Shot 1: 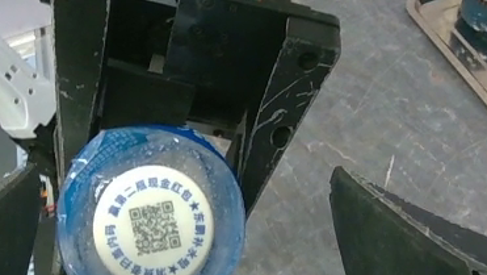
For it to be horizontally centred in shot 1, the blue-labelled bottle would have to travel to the right.
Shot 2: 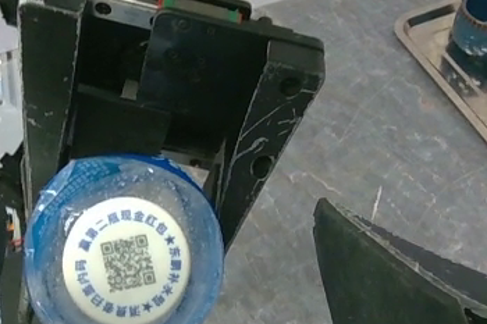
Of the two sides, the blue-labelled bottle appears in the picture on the left.
